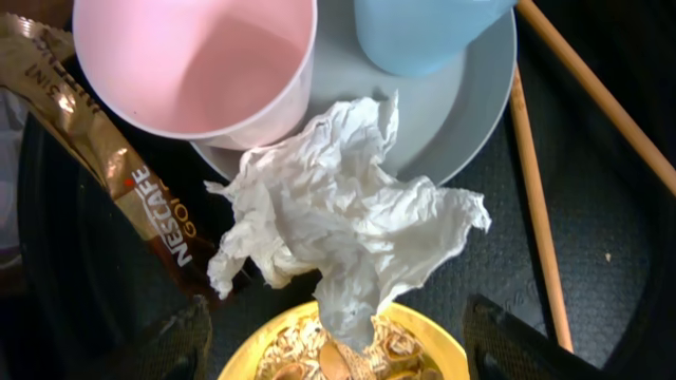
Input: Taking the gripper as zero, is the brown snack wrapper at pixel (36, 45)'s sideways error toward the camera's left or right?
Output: Left.
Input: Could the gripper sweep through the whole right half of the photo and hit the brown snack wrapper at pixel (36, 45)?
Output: No.
